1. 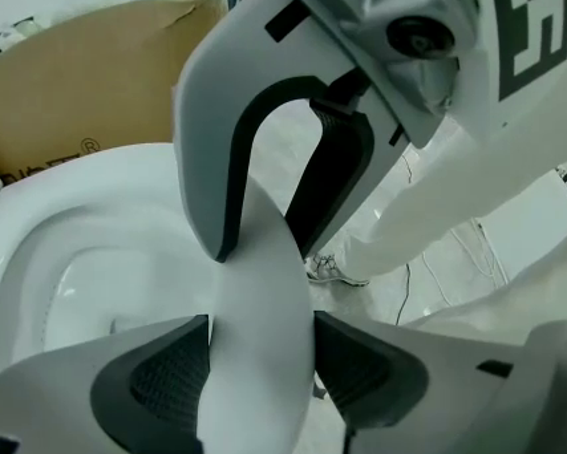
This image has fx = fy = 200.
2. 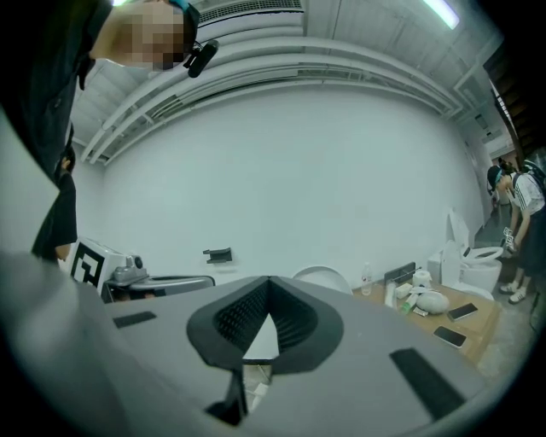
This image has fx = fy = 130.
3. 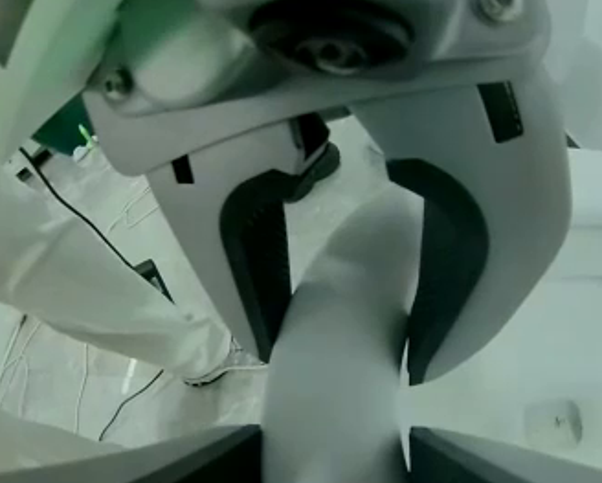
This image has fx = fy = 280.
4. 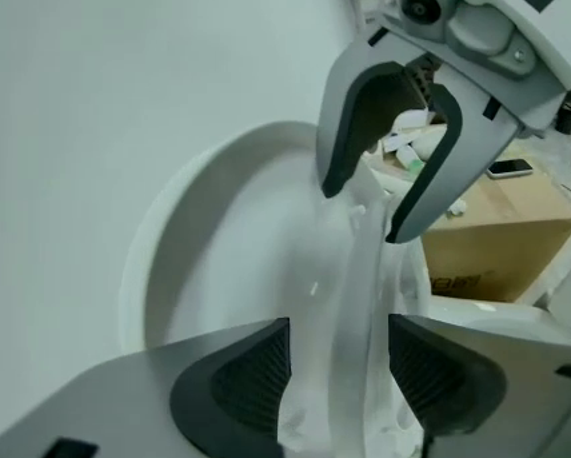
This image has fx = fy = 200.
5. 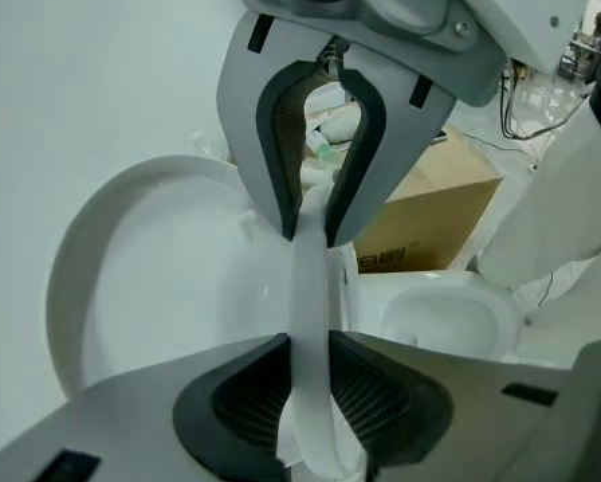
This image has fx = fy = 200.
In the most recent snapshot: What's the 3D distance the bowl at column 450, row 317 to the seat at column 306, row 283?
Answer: 698 mm
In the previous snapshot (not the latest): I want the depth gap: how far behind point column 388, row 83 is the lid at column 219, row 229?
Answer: 42 mm
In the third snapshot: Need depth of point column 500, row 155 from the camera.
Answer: 55 mm
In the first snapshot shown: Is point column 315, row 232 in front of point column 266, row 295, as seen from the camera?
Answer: no
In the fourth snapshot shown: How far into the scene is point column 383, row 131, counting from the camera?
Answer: 121 mm
